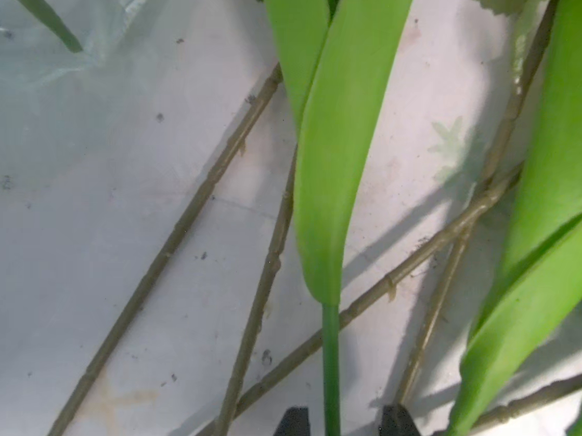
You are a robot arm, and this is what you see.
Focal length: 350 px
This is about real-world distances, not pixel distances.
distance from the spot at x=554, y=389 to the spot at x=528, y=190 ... 6 centimetres
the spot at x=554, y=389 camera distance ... 10 centimetres
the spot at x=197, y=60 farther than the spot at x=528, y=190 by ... 3 centimetres
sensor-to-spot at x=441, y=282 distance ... 10 centimetres
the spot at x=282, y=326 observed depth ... 11 centimetres
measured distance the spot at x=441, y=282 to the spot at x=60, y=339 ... 12 centimetres
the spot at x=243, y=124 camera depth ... 11 centimetres
